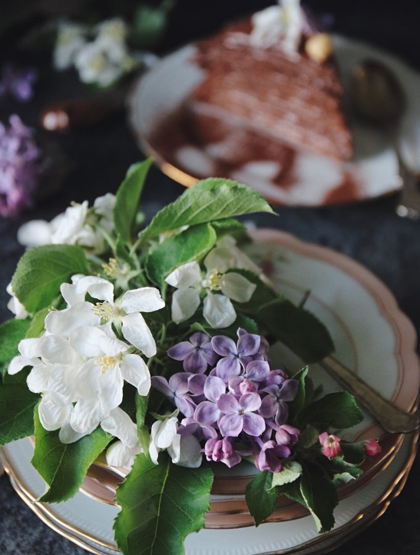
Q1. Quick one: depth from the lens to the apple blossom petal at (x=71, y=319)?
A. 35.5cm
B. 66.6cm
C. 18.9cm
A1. A

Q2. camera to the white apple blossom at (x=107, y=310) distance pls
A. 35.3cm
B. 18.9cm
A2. A

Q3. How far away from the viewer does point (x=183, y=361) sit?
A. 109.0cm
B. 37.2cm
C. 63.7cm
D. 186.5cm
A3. B

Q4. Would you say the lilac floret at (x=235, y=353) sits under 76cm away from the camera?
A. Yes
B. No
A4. A

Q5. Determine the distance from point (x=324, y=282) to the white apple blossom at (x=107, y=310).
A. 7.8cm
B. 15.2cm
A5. B

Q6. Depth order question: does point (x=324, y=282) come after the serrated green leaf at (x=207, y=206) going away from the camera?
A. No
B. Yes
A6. B

